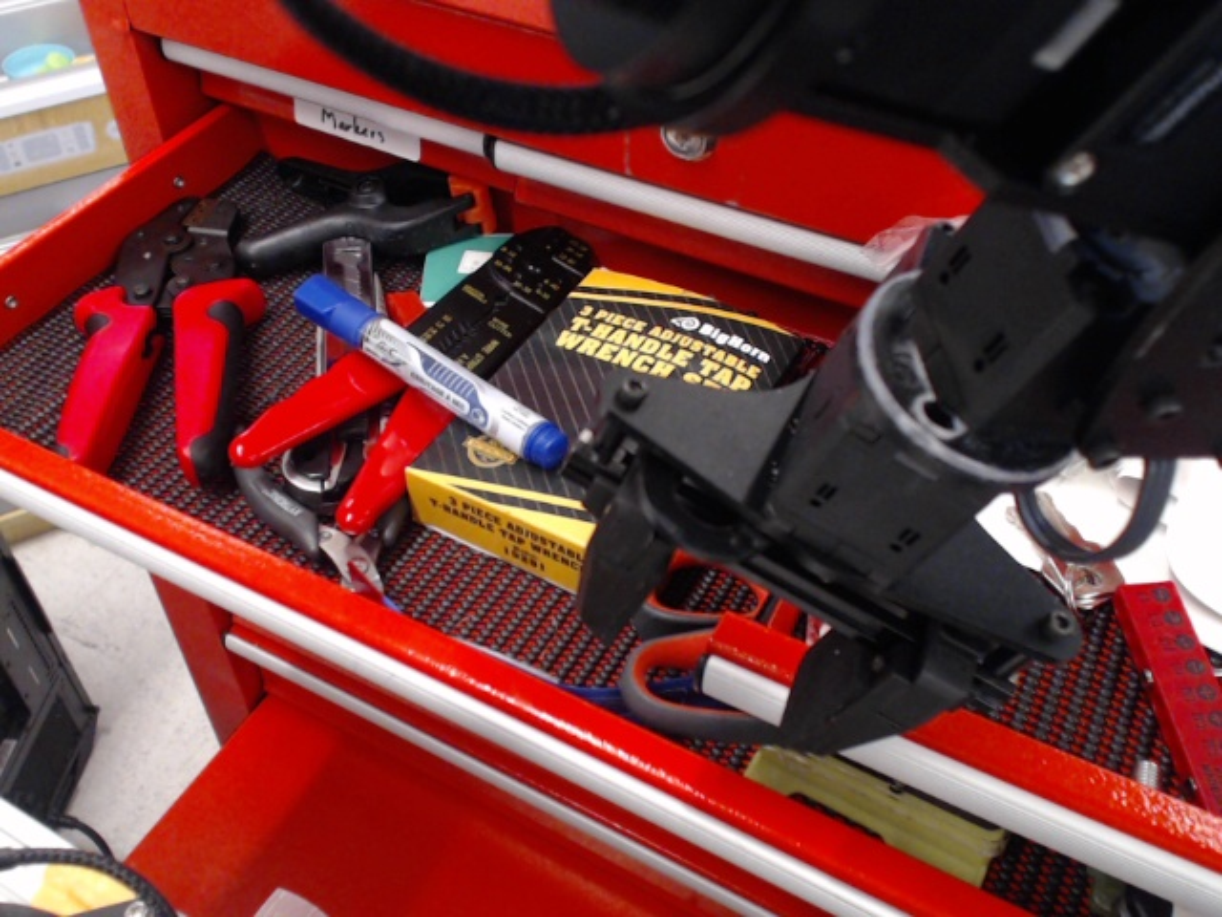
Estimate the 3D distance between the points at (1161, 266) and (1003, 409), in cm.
2.8
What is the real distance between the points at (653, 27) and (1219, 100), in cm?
6.0
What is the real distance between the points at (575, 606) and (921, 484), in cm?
9.3
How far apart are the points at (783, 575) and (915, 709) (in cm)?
3.7
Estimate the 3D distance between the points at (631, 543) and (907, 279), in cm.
7.4
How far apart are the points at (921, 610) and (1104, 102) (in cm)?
13.8
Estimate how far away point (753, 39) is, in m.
0.09
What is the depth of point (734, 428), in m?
0.22
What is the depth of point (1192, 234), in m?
0.14
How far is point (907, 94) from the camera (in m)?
0.11
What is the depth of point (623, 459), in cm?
23.2
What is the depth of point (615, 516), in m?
0.22
